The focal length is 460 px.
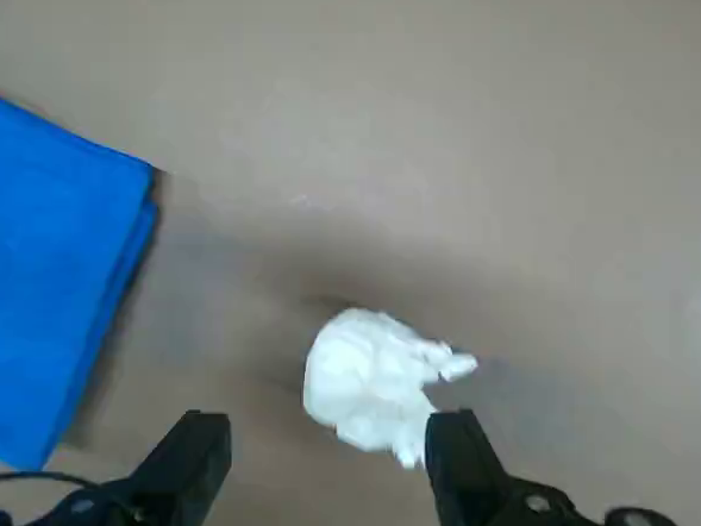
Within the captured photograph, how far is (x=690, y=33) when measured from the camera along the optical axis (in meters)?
0.266

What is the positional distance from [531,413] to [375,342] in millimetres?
120

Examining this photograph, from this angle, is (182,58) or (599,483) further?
(599,483)

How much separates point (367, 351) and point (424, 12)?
195 mm

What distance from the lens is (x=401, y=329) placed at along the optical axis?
0.861 ft

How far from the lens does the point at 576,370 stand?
0.285 m

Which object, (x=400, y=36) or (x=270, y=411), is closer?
(x=400, y=36)

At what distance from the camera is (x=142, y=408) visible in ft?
0.941

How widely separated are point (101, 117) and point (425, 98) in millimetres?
188

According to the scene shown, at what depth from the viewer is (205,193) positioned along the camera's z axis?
27.4 centimetres

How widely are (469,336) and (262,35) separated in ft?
0.706

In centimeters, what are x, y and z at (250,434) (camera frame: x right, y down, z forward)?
(-6.3, 10.9, 28.9)

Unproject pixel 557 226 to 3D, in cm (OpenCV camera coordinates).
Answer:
(12.6, -2.2, 27.6)

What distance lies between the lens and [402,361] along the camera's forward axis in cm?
25.4

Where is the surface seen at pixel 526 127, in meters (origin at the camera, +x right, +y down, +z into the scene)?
(0.104, -0.080, 0.271)

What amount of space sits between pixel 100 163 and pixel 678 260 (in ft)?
1.128

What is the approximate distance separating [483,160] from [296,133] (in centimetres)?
11.1

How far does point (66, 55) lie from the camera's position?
0.875ft

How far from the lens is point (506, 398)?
0.940 feet

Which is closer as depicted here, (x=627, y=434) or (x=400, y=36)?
(x=400, y=36)

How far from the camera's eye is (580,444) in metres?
0.290
